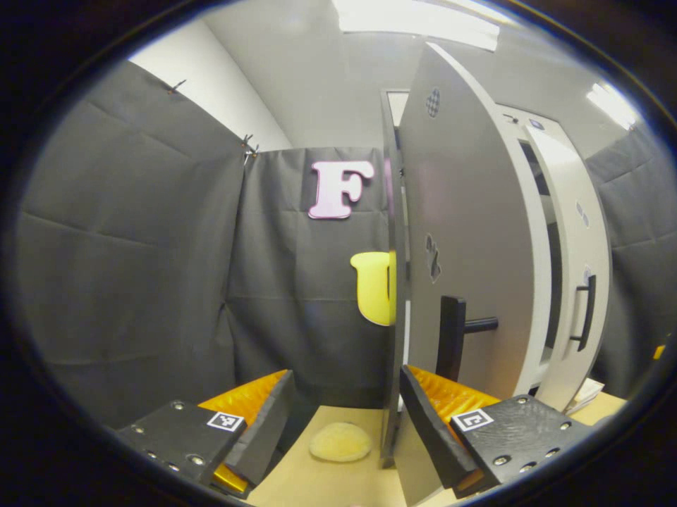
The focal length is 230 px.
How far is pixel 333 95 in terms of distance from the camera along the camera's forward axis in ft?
7.034

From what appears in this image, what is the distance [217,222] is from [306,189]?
0.421 m

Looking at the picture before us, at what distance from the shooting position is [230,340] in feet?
2.554

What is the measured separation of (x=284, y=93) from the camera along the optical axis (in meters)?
2.110

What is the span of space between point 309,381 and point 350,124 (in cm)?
326.2

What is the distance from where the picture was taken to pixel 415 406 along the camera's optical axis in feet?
0.307

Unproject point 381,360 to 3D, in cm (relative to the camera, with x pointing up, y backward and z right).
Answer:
(-44.4, -72.2, 15.1)

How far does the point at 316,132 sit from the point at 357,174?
2.563 m

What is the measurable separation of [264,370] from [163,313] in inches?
18.25

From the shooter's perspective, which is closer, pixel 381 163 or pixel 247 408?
pixel 247 408

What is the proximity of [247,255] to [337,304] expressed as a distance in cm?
42.7

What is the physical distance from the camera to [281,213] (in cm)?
93.1

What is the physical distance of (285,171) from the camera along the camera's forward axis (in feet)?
3.294

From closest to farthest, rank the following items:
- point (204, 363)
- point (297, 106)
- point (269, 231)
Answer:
point (204, 363), point (269, 231), point (297, 106)

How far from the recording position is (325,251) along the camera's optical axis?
86.8 centimetres

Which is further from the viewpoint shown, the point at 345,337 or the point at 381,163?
the point at 381,163

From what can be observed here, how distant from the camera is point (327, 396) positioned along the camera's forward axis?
71.7 cm

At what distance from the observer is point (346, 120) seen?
2.586m

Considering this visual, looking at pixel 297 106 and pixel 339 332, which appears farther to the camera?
pixel 297 106

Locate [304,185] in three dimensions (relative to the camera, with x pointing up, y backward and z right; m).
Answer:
(0.351, -0.976, -0.158)

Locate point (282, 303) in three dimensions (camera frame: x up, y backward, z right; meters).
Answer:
(-0.215, -0.814, -0.213)

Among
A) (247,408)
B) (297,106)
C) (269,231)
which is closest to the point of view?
(247,408)

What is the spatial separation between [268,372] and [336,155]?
1171 millimetres
